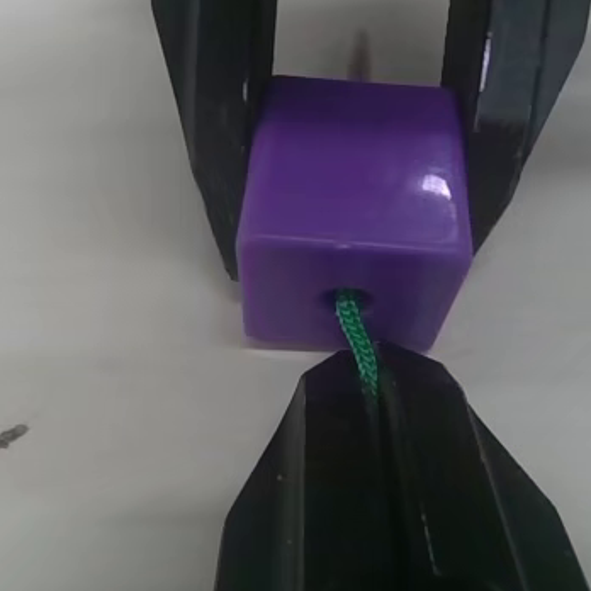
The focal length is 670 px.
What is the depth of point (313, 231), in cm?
8.6
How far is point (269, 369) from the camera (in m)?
0.110
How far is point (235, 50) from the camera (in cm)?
9.2
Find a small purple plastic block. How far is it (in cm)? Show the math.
Pixel: (357, 191)
Edges: (244, 212), (468, 215)
Span in the image = √((468 - 244)² + (215 - 212)²) = 224 px
Real span ≈ 2.9 cm
Depth = focal length · real span / span in the image = 670 · 2.9 / 224 = 8.7 cm
